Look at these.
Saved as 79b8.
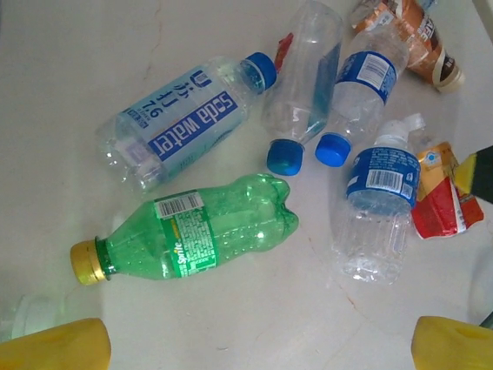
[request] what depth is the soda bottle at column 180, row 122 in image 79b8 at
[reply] about 24.1 centimetres
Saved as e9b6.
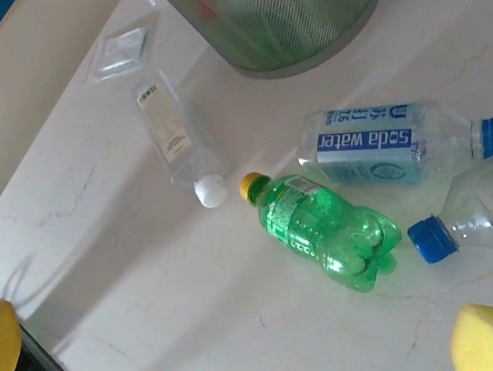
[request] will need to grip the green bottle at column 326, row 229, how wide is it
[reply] about 5.6 centimetres
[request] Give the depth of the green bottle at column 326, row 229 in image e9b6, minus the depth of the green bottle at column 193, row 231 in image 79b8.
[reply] 10.4 centimetres
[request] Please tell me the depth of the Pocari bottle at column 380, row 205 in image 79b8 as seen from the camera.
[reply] about 30.8 centimetres
